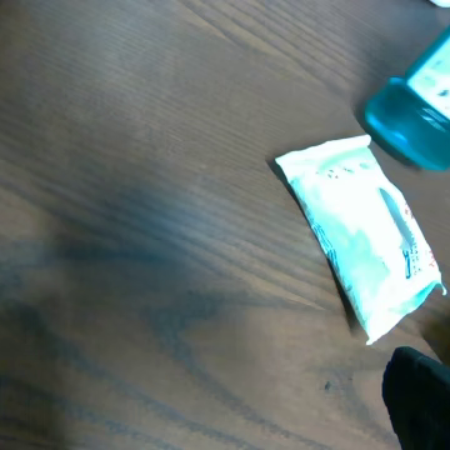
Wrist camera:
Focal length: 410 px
What's the actual width across the white wipes pack near (364, 225) in centimeters?
Approx. 6.0 cm
How long is the white wipes pack near (364, 225), measured along its longest visible side in centimeters?
Approx. 11.9 cm
What depth would a depth sensor at the camera report for the white wipes pack near (364, 225) in centimeters?
Approx. 24.4 cm
